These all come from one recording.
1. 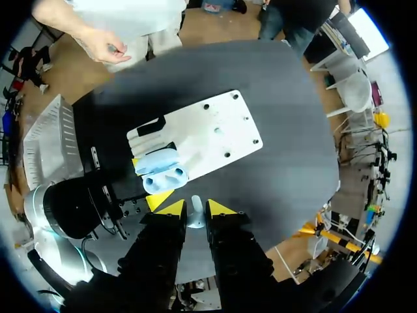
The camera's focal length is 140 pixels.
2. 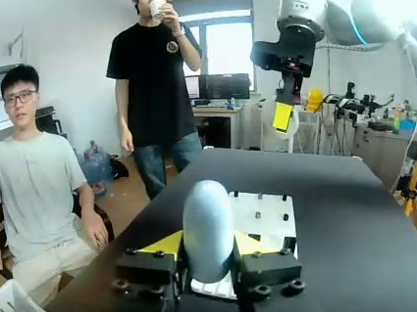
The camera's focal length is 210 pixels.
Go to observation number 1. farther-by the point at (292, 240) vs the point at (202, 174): 30.1 inches.
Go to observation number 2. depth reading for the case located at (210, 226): 3.4 inches.
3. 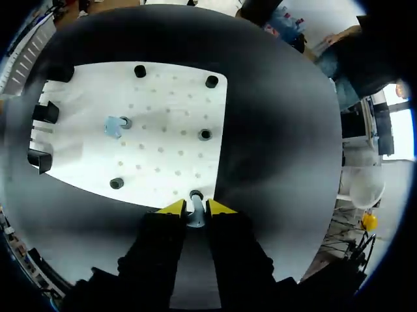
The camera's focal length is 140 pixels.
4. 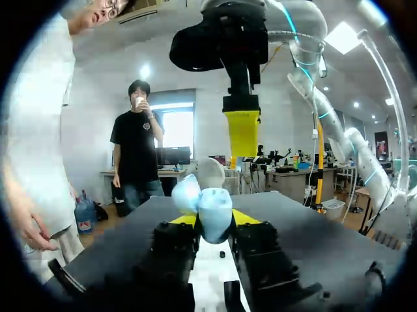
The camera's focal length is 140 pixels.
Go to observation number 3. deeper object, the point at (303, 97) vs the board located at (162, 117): The point at (303, 97).
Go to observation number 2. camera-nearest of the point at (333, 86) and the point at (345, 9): The point at (345, 9).
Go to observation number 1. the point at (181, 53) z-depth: 12.6 inches.
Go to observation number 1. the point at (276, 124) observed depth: 13.2 inches.
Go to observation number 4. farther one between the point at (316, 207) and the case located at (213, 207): The point at (316, 207).
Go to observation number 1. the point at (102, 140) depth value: 11.5 inches.
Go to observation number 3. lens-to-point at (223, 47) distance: 6.2 inches.
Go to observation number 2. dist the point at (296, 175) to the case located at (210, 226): 23.1 inches.
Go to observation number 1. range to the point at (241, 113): 12.6 inches.
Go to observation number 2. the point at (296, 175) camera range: 23.8 inches.
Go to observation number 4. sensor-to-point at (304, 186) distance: 56.5 inches.
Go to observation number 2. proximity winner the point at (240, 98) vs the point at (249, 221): The point at (249, 221).
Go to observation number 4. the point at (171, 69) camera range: 79.0 inches.
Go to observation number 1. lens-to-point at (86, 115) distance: 11.3 inches.
